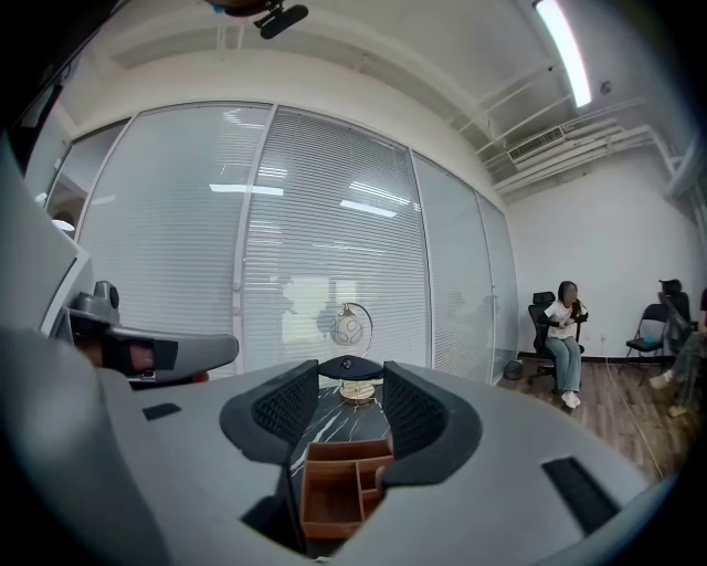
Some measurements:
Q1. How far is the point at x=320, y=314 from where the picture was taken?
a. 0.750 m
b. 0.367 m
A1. a

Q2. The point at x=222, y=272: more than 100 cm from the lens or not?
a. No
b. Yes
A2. a

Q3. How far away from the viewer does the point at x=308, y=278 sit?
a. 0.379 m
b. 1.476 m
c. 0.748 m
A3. c

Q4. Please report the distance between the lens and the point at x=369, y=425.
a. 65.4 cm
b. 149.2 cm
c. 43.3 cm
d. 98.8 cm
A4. c

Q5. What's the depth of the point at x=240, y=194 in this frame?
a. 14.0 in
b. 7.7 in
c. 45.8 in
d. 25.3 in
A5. d

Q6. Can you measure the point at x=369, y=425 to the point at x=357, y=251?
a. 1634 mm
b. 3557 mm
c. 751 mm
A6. c

